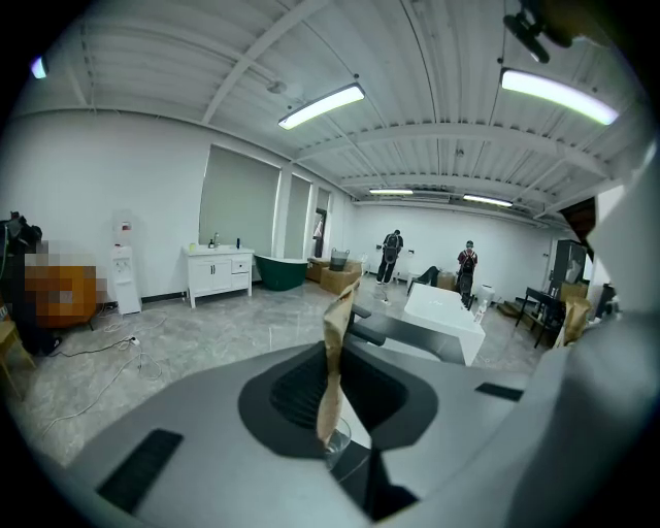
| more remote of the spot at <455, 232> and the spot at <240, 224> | The spot at <455, 232> |
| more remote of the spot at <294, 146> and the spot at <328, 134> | The spot at <294, 146> |
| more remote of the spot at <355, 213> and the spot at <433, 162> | The spot at <355, 213> |
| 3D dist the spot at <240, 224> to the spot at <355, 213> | 3.97 metres |
